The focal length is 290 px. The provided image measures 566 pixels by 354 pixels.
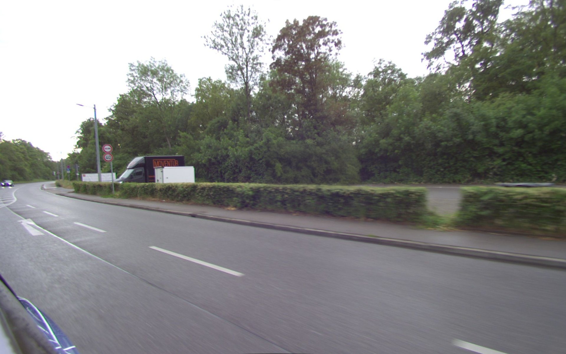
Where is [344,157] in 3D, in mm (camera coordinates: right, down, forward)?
(5700, -1541, 25527)

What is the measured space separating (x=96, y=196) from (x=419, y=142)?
2622cm

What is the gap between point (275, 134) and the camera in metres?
31.8

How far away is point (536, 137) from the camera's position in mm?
18083

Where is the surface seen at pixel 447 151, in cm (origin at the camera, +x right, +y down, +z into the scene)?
(1238, -175, 2151)

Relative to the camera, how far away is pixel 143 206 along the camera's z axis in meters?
15.0

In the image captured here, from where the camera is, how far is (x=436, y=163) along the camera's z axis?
22408 mm

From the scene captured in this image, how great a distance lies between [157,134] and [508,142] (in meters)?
49.1

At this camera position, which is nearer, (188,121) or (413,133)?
(413,133)

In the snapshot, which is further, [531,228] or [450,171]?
[450,171]

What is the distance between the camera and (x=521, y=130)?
58.5 feet

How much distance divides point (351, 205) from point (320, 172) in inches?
674

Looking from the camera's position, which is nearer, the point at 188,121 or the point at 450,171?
the point at 450,171

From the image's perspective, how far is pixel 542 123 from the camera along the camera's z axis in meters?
18.0

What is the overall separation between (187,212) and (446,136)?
1859 cm

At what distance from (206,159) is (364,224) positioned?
27.8 metres

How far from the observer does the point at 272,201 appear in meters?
10.6

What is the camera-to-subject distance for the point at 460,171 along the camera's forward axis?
21.4 metres

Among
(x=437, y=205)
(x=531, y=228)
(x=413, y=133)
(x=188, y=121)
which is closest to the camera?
(x=531, y=228)

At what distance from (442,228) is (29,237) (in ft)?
34.3

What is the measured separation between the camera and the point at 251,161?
97.2ft

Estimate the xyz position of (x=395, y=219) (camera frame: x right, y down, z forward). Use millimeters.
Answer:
(3036, 1087, 7627)

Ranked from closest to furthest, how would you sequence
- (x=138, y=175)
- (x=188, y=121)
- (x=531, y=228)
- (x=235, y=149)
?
(x=531, y=228) < (x=138, y=175) < (x=235, y=149) < (x=188, y=121)
